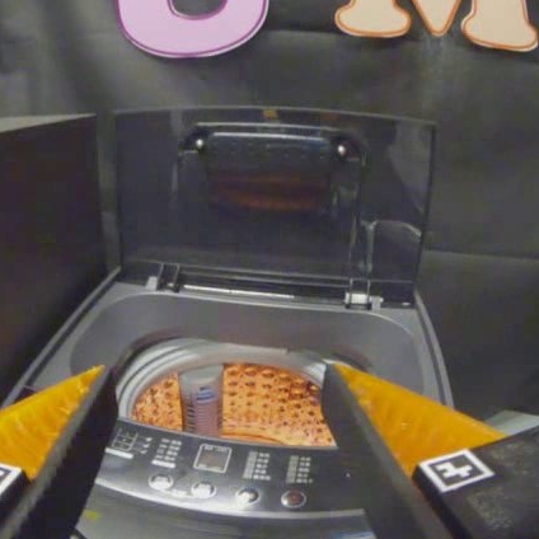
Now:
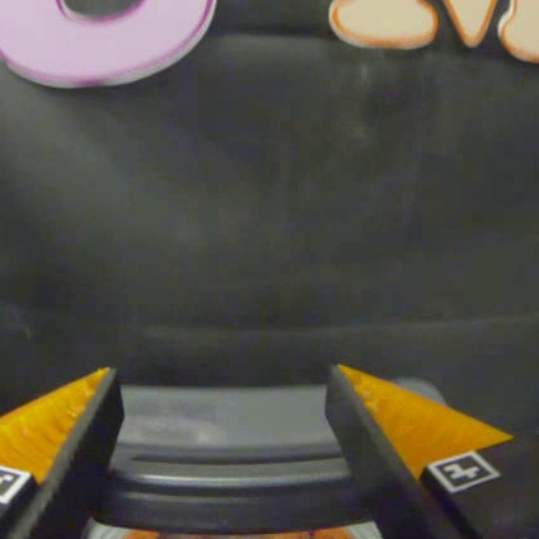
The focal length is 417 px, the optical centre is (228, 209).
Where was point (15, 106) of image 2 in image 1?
[133, 68]
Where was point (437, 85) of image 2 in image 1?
[418, 63]
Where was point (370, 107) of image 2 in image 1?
[367, 77]
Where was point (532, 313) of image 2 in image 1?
[513, 256]
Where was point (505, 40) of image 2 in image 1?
[467, 32]
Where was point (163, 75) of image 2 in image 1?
[234, 51]
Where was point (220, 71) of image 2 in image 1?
[269, 51]
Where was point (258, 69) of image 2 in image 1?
[292, 51]
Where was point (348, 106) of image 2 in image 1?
[351, 76]
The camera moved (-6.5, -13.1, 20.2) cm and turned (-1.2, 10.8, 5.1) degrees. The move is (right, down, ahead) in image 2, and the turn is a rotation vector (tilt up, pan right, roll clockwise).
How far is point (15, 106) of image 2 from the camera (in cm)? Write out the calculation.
Same point in image 1: (133, 68)
Lens distortion: too large to triangulate
Depth by eye: about 39.4 cm
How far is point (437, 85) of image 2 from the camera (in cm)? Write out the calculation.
Same point in image 1: (418, 63)
Lens distortion: too large to triangulate
Depth by eye: about 36.1 cm
